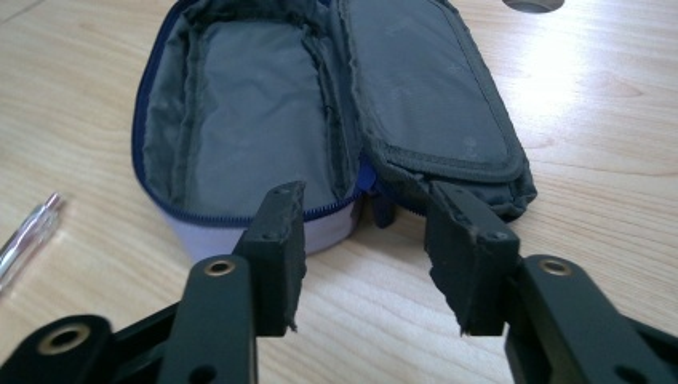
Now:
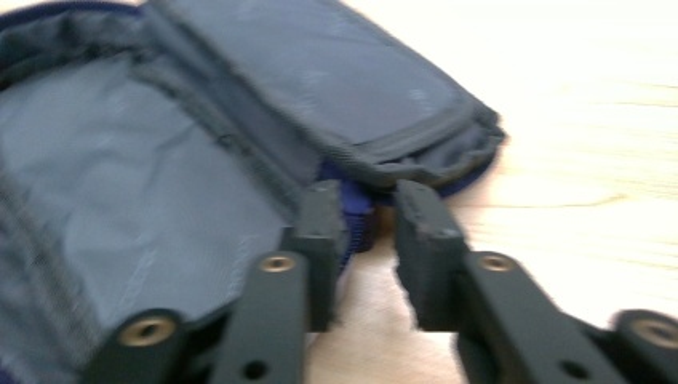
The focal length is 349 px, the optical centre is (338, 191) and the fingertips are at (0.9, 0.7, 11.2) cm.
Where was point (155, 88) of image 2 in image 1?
[310, 57]
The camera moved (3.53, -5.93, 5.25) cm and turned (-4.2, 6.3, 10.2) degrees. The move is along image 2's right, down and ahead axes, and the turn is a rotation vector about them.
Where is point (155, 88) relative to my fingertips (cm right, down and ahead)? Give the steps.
In image 1: (310, 57)
Lens distortion: small
Without the rotation = (310, 57) rotated by (4.2, -6.3, -10.2) degrees = (243, 35)
Disparity in x = 243 − 155 = 88 px
Pixels from centre = 243 − 338 = -95 px
Depth = (focal length × move right − pixels from centre × move ahead) ÷ disparity = (349 × 3.53 − (-95) × 5.25) ÷ 88 = (1231.97 − (-498.75)) ÷ 88 = 1730.72 ÷ 88 = 19.7 cm
Right of the camera = (x − centre x) × depth ÷ focal length = (155 − 338) × 19.7 ÷ 349 = -10.3 cm
Down from the camera = (y − centre y) × depth ÷ focal length = (88 − 191) × 19.7 ÷ 349 = -5.8 cm
Offset = (right, down, depth) − fingertips = (-10.3, -5.8, 19.7) − (0.9, 0.7, 11.2) = (-11.2, -6.5, 8.5) cm
If I closed now, would that point be between the fingertips? no
